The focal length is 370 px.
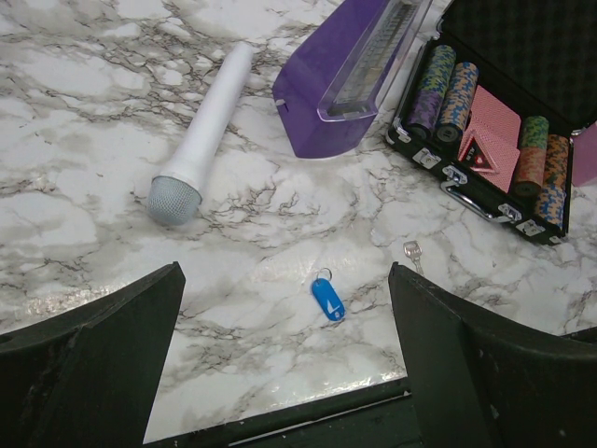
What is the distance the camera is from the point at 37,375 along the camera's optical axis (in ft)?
0.225

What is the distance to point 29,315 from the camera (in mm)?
293

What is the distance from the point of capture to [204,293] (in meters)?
0.348

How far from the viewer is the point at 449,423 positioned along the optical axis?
9.2 centimetres

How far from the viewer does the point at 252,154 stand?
0.412 meters

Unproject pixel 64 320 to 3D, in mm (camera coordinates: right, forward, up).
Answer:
(-59, 90, -23)

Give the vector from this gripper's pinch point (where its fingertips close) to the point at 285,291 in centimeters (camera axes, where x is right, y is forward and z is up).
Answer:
(-0.9, 22.7, -4.6)

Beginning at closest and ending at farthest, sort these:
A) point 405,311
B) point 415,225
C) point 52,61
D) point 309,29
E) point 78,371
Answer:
point 78,371 → point 405,311 → point 52,61 → point 415,225 → point 309,29

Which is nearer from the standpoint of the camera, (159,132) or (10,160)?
(10,160)

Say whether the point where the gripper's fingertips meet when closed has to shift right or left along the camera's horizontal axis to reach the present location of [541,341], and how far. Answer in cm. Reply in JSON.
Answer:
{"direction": "right", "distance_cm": 5.6}

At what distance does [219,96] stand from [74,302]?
240 millimetres

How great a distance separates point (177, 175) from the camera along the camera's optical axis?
0.324 m

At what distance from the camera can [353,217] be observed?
1.422 feet

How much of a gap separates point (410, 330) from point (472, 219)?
0.432m

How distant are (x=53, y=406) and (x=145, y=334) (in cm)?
4.2

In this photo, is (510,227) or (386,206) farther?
(510,227)

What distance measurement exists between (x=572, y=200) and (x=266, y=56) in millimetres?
543

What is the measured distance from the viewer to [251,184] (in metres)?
0.400

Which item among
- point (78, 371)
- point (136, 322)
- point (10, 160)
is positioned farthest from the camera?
point (10, 160)

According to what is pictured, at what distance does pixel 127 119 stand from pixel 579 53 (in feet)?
2.064

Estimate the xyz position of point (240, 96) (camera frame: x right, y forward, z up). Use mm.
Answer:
(-72, 430, 156)

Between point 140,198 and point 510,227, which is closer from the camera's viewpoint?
point 140,198

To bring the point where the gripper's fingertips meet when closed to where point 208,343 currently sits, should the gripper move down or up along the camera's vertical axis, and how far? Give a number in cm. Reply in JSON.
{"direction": "down", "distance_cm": 8.7}

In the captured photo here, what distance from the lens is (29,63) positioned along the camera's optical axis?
0.355 meters

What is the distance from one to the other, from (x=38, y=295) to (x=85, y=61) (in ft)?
0.794

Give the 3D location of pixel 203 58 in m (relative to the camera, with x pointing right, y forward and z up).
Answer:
(-0.115, 0.428, 0.201)

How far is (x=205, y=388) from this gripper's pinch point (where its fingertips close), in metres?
0.227
